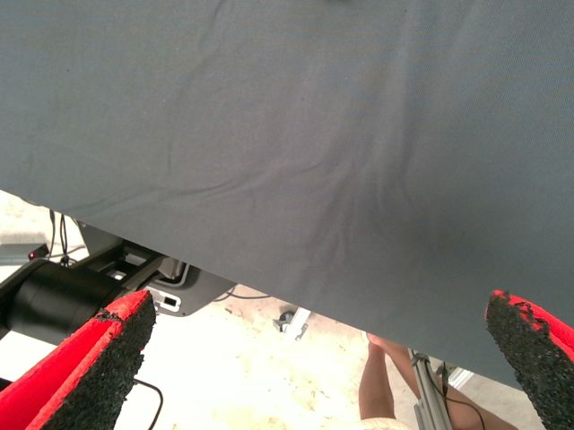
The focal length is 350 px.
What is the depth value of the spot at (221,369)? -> around 151.0 cm
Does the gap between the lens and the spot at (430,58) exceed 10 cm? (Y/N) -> Y
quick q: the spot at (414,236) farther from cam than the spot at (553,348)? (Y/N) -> Y
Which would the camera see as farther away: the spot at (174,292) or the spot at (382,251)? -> the spot at (174,292)
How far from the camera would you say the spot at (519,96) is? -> around 24.3 cm
